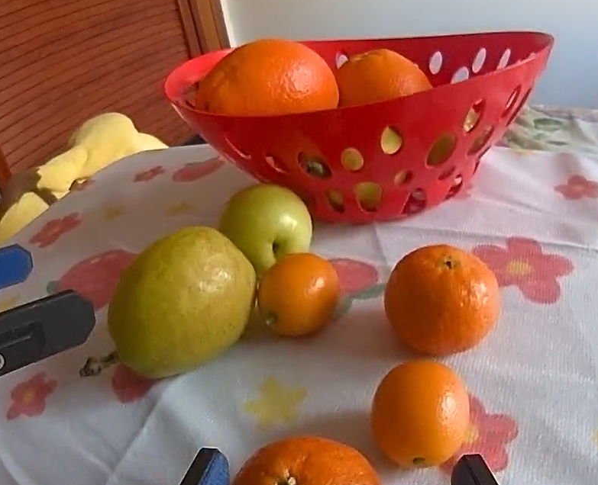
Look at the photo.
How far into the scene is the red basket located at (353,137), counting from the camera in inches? ~8.2 inches.
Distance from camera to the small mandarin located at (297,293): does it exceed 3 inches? Yes.
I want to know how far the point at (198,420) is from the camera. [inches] ~7.0 inches.
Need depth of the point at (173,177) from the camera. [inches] ~16.7 inches.
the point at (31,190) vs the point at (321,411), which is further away The point at (31,190).
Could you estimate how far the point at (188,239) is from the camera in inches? ~7.5 inches.
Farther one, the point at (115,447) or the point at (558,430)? The point at (115,447).
